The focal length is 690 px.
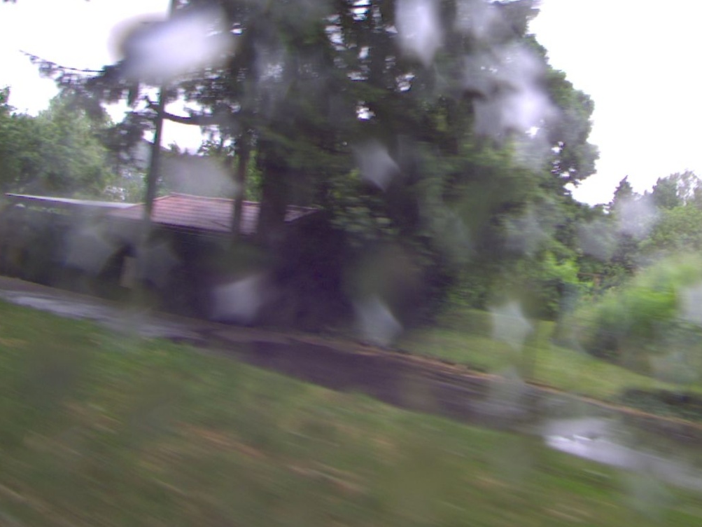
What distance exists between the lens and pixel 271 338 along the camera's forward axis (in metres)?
12.1

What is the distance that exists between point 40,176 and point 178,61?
40.8 feet

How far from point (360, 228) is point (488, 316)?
12930 millimetres

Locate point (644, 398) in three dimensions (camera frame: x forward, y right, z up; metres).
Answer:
(9.69, 4.31, -1.91)

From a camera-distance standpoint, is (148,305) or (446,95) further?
(148,305)

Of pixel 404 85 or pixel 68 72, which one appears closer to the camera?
pixel 404 85

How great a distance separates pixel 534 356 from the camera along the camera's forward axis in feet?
45.8

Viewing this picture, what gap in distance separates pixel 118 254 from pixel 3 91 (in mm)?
14569

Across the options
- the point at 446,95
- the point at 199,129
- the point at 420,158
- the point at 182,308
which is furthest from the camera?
the point at 199,129

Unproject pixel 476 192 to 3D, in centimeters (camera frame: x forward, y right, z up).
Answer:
(1325, 247, 133)

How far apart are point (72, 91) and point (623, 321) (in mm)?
13202

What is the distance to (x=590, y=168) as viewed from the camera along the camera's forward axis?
33654 millimetres

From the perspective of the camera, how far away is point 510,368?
1161cm

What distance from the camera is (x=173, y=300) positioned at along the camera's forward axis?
52.0ft

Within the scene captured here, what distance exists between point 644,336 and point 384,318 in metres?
5.90

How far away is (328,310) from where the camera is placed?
47.1 ft

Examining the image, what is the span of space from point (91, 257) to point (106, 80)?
4.19 meters

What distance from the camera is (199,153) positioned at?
56.4 metres

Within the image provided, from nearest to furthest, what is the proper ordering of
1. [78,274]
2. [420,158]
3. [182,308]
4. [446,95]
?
1. [420,158]
2. [446,95]
3. [182,308]
4. [78,274]

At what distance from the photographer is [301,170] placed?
1280cm

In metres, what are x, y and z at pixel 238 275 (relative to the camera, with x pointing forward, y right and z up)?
(14.77, -2.27, -0.24)

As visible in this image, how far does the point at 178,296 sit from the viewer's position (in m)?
15.8

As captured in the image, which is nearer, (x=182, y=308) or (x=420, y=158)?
(x=420, y=158)
